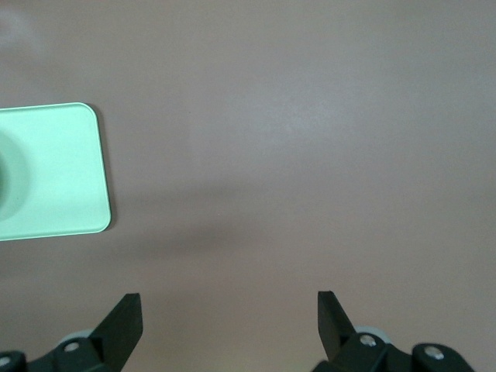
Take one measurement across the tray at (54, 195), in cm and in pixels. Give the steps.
Physical size ≈ 26.6 cm
Opposite edges: (45, 106), (56, 235)
Apparent size = √((56 − 45)² + (235 − 106)²) = 129 px
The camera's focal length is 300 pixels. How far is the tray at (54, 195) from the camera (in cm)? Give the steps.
Depth = focal length × physical size ÷ apparent size = 300 × 26.6 ÷ 129 = 61.9 cm
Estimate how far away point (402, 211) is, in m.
0.628
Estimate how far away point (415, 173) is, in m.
0.617
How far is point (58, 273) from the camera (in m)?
0.644
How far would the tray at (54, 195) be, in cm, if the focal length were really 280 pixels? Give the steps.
Depth = focal length × physical size ÷ apparent size = 280 × 26.6 ÷ 129 = 57.7 cm
